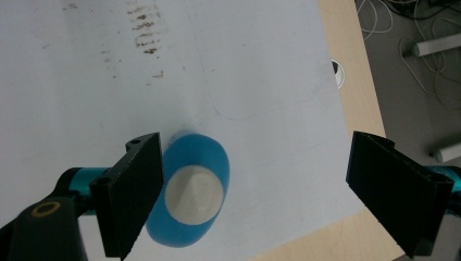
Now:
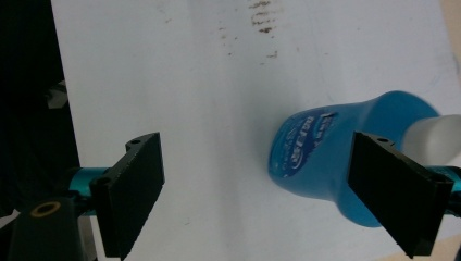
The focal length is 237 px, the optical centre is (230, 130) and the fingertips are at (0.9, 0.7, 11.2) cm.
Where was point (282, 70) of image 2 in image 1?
[168, 88]
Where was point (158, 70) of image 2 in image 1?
[39, 96]
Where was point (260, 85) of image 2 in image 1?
[147, 105]
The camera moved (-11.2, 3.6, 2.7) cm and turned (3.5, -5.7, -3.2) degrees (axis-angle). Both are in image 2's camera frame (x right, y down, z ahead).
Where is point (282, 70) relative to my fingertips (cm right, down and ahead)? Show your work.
In image 1: (168, 88)
Lens distortion: small
Without the rotation = (168, 88) rotated by (-3.5, 5.7, 3.2) degrees = (195, 101)
Shift in x = 195 − 282 = -87 px
Pixels from centre = 195 − 230 = -35 px
Depth = (focal length × move right − pixels from centre × move ahead) ÷ shift = (237 × (-11.2) − (-35) × 2.7) ÷ (-87) = (-2654.4 − (-94.5)) ÷ (-87) = -2559.9 ÷ (-87) = 29.4 cm
Right of the camera = (x − centre x) × depth ÷ focal length = (282 − 230) × 29.4 ÷ 237 = 6.5 cm
Down from the camera = (y − centre y) × depth ÷ focal length = (70 − 130) × 29.4 ÷ 237 = -7.4 cm
Offset = (right, down, depth) − fingertips = (6.5, -7.4, 29.4) − (0.9, 0.7, 11.2) = (5.6, -8.1, 18.2) cm
Between the fingers? no
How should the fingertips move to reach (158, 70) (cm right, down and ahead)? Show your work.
In image 1: (39, 96)
Lens distortion: small
Without the rotation = (39, 96) rotated by (-3.5, 5.7, 3.2) degrees = (78, 103)
Shift in x = 78 − 158 = -80 px
Pixels from centre = 78 − 230 = -152 px
Depth = (focal length × move right − pixels from centre × move ahead) ÷ shift = (237 × (-11.2) − (-152) × 2.7) ÷ (-80) = (-2654.4 − (-410.4)) ÷ (-80) = -2244 ÷ (-80) = 28.1 cm
Right of the camera = (x − centre x) × depth ÷ focal length = (158 − 230) × 28.1 ÷ 237 = -8.5 cm
Down from the camera = (y − centre y) × depth ÷ focal length = (70 − 130) × 28.1 ÷ 237 = -7.1 cm
Offset = (right, down, depth) − fingertips = (-8.5, -7.1, 28.1) − (0.9, 0.7, 11.2) = (-9.4, -7.8, 16.9) cm
Between the fingers? no
